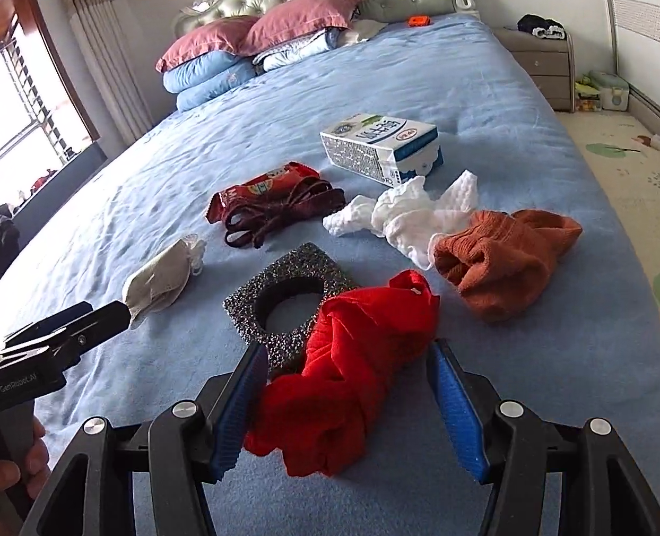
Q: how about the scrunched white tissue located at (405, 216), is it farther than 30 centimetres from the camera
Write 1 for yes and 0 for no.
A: 0
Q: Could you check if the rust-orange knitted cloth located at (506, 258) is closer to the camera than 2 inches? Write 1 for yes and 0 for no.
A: 0
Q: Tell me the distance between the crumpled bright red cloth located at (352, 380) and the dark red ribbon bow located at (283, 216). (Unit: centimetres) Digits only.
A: 17.5
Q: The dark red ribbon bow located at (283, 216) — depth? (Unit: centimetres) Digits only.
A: 25.8
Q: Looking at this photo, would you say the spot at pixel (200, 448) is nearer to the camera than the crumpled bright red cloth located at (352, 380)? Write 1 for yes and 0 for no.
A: 1
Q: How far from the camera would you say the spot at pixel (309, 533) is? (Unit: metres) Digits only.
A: 0.097
